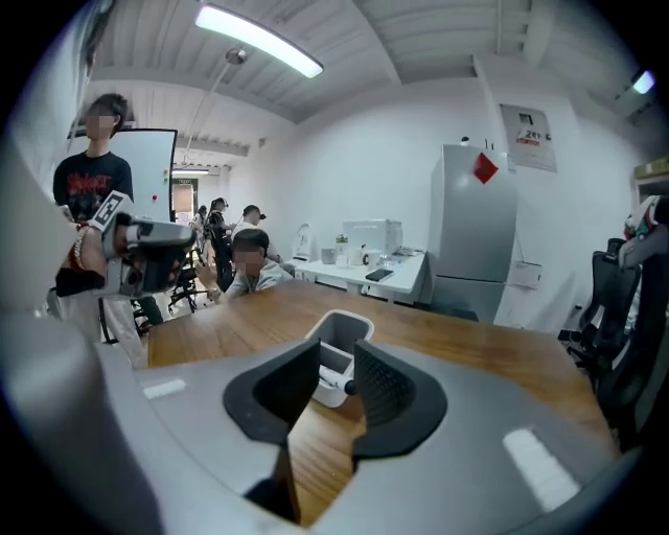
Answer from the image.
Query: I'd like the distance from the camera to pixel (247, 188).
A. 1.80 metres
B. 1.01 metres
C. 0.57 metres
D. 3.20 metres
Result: D.
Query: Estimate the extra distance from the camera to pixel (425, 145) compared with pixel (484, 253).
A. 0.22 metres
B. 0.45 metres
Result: B.
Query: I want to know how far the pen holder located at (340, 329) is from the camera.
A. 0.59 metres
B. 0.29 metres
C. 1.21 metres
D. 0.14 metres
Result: B.
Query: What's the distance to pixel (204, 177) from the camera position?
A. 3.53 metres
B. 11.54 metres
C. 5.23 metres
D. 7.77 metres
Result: A.
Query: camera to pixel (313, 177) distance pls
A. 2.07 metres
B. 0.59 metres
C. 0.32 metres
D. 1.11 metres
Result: A.
